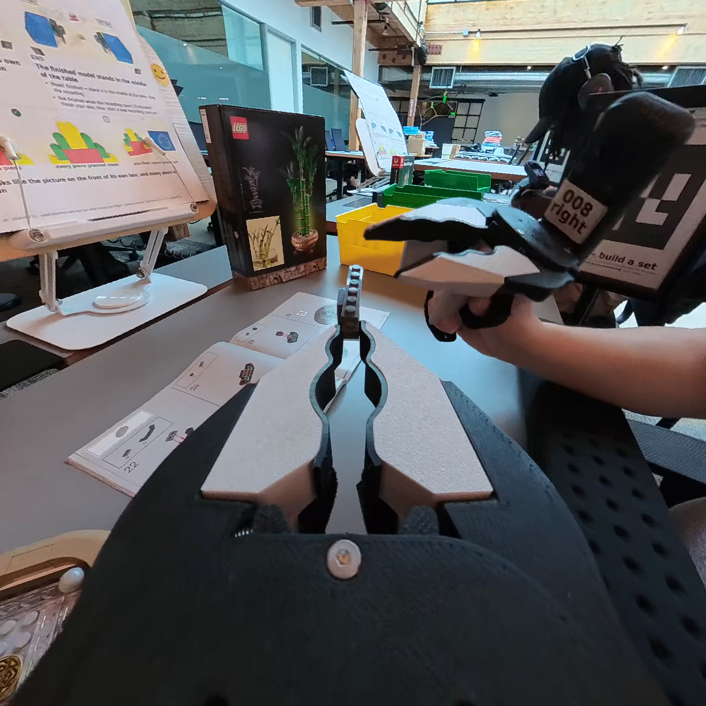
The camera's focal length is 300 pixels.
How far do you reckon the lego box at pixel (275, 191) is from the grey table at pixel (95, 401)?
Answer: Roughly 0.393m.
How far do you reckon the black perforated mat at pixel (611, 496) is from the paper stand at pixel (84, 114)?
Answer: Roughly 0.645m.
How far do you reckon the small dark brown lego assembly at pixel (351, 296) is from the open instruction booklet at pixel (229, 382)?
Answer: Roughly 0.237m.
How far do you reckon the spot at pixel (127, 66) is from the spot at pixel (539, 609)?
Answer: Roughly 0.607m.
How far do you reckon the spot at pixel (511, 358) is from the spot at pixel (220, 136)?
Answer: Roughly 0.475m.
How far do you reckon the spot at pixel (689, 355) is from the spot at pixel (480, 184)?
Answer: Roughly 1.582m.
